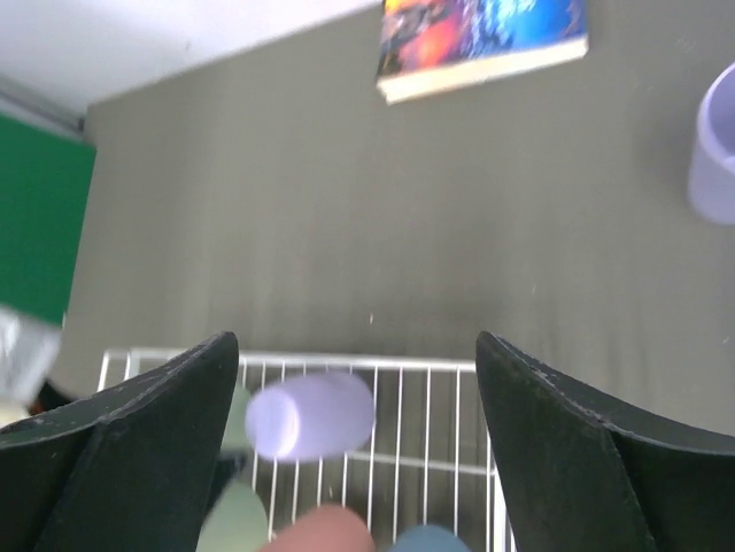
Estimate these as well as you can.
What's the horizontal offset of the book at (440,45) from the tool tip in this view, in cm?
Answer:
right 8.4
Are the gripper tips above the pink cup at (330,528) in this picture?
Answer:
yes
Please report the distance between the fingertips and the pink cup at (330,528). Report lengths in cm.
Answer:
29.3
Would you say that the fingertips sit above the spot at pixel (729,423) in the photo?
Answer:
yes
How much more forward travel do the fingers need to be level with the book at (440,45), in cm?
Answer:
42.3
